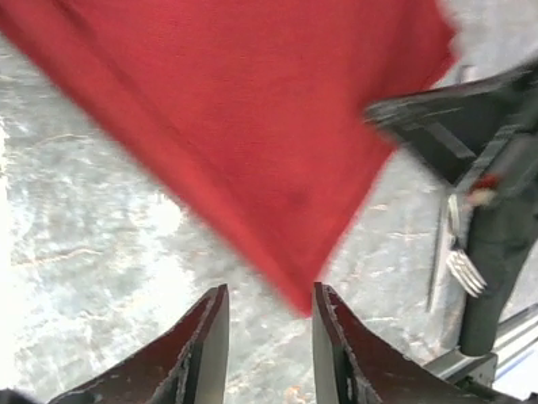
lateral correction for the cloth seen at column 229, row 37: 20 mm to the left
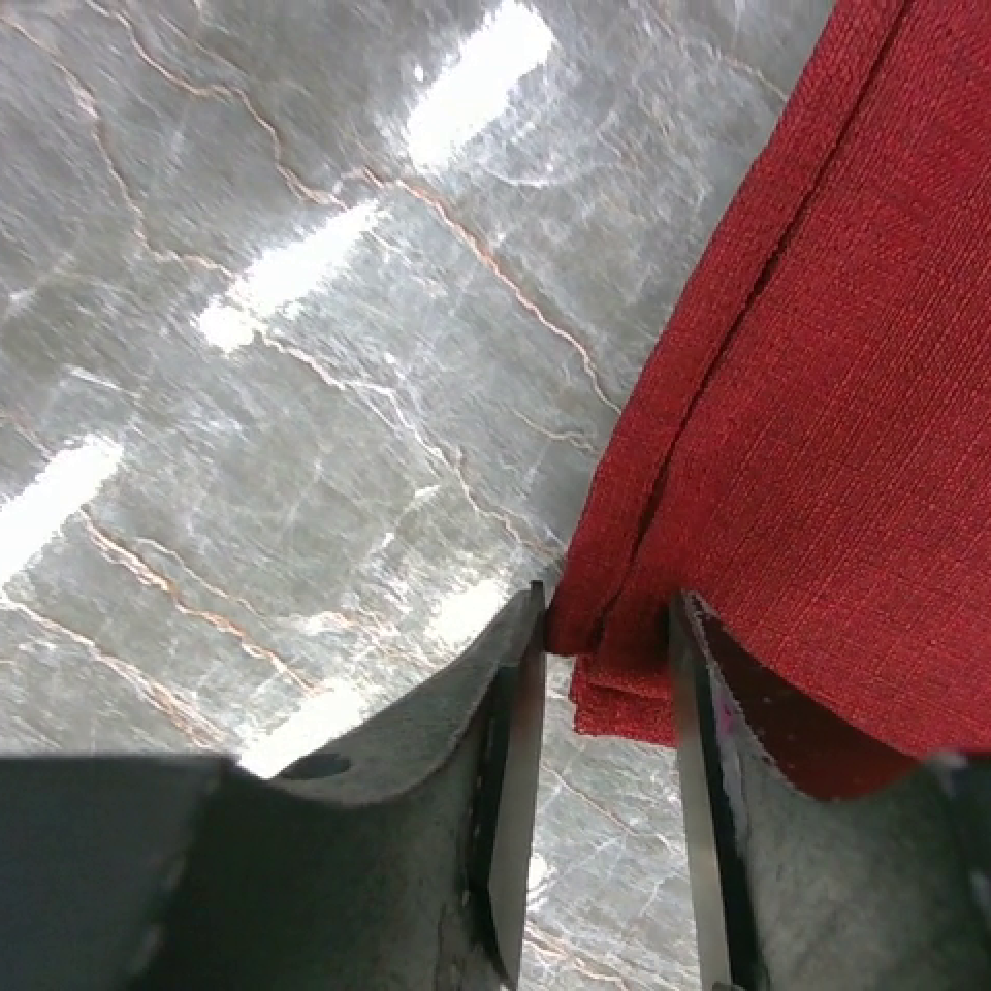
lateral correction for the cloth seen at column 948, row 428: 59 mm to the right
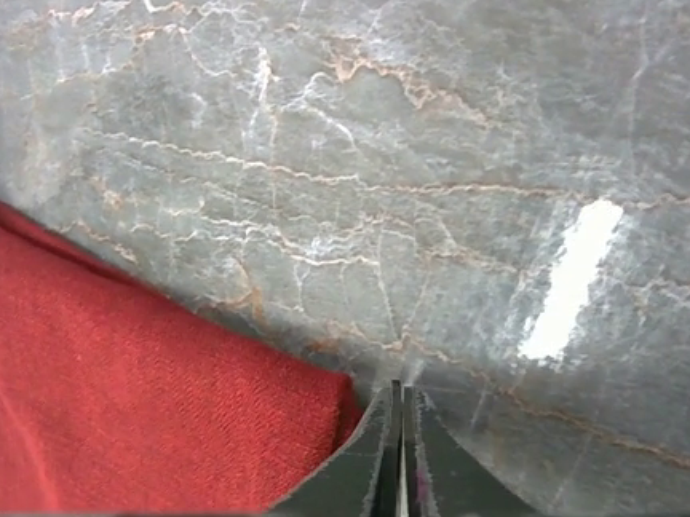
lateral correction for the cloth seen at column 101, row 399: 107 mm to the left
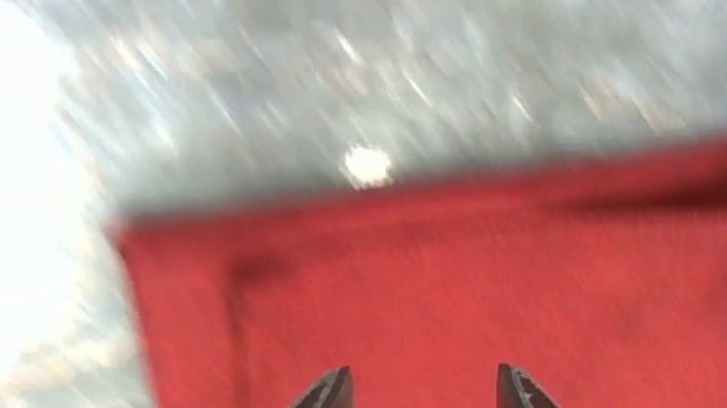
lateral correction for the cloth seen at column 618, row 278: 72 mm to the right
